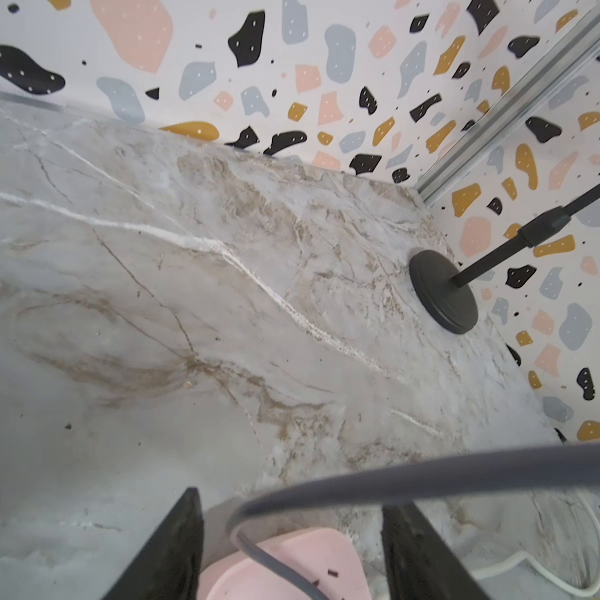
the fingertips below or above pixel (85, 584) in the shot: above
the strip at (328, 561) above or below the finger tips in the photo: below
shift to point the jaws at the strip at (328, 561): right by 0.020 meters and down by 0.102 meters
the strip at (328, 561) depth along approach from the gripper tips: 0.040 meters
